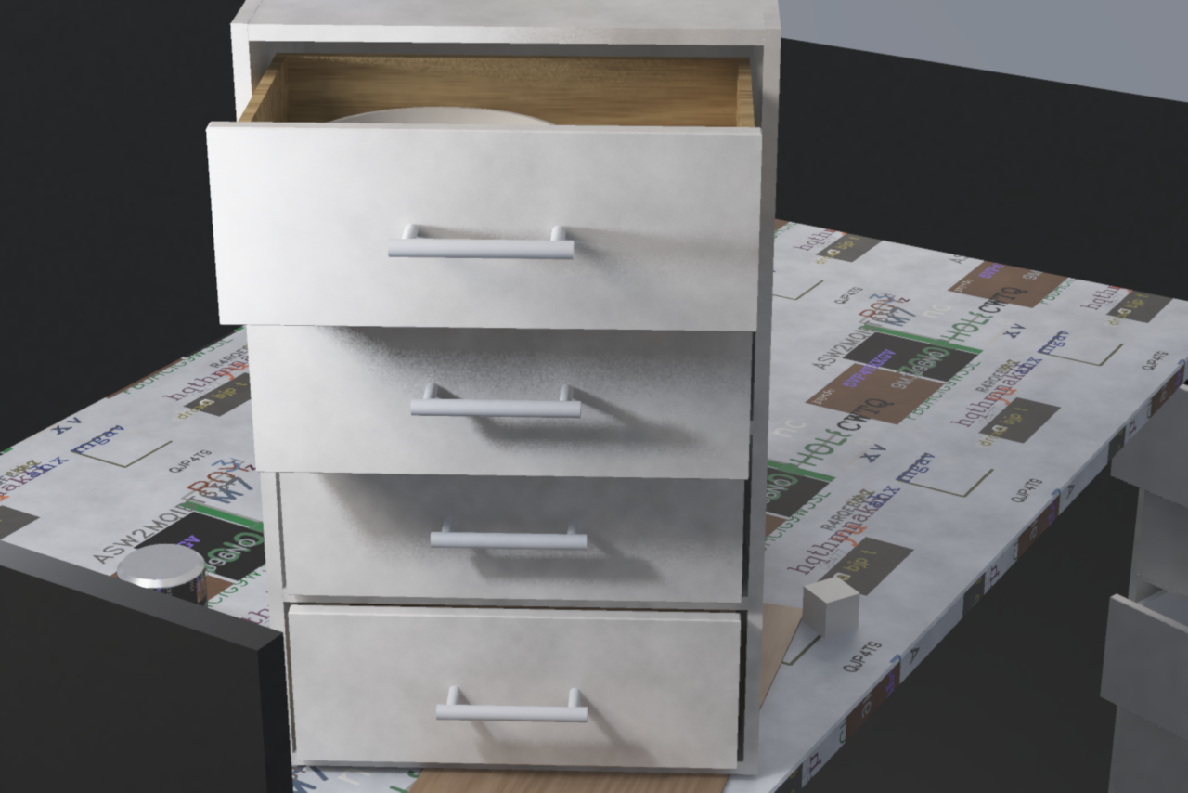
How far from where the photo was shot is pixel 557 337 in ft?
5.040

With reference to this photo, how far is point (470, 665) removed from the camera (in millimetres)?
1734

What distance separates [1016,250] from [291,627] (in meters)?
3.632

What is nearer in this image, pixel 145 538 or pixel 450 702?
pixel 450 702

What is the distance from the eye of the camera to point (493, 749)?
1763mm

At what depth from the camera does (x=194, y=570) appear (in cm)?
181.8

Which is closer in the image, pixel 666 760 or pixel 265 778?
pixel 265 778

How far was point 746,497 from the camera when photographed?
1.794 meters

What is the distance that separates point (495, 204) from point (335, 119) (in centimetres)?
26.1

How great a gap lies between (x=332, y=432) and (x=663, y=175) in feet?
1.010

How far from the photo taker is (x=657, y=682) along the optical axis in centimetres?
173.4

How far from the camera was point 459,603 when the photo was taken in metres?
1.727

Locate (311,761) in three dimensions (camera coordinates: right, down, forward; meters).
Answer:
(-0.210, 0.271, 1.788)

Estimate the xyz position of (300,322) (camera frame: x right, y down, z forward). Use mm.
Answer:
(-177, -44, 1451)

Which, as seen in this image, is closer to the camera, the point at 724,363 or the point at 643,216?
the point at 643,216

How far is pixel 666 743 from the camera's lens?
5.757 feet

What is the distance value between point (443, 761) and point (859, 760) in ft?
5.457
